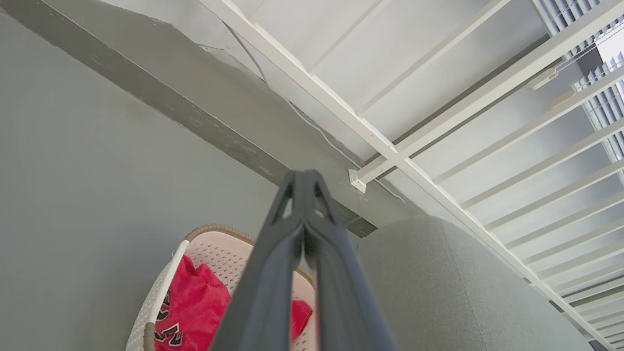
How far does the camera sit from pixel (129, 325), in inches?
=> 17.1 inches or so.
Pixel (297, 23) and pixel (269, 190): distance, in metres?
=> About 0.539 metres.
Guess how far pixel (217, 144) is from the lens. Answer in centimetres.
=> About 76.5 centimetres.
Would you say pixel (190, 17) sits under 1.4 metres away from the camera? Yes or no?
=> Yes.
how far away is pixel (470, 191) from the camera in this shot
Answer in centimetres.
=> I'd say 120.4 centimetres.
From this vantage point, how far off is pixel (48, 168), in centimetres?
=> Roughly 45.7 centimetres.
